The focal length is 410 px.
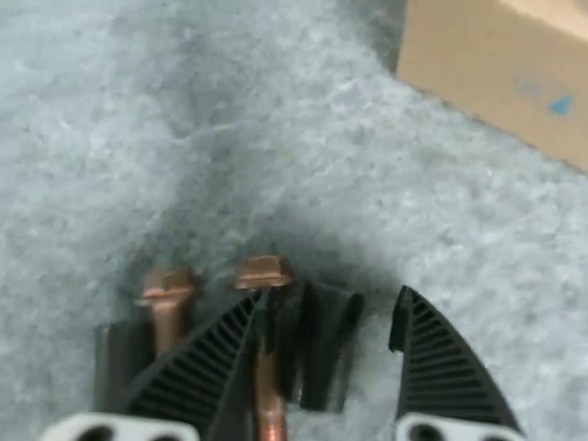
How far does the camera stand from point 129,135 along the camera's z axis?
0.481 feet

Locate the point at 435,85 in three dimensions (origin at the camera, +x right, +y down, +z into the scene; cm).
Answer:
(4.0, -4.1, 12.7)

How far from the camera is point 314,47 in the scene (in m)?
0.14

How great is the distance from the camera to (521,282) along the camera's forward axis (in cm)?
12.1

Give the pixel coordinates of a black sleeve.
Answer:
(322,354)

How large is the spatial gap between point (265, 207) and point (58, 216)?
7.3cm

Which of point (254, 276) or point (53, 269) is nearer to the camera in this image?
point (254, 276)

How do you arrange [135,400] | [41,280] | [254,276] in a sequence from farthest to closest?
[41,280]
[254,276]
[135,400]

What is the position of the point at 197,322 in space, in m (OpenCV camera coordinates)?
(-0.034, 0.032, 0.131)

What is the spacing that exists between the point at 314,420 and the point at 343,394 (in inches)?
0.65

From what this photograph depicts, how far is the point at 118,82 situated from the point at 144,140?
26 millimetres

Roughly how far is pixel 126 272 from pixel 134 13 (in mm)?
97

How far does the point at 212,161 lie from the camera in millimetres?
141

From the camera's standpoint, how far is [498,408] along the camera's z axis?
80mm

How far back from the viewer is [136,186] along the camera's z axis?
0.468ft

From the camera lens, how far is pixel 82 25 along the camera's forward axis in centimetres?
15.8

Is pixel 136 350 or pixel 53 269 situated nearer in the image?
pixel 136 350

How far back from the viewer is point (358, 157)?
5.29 inches
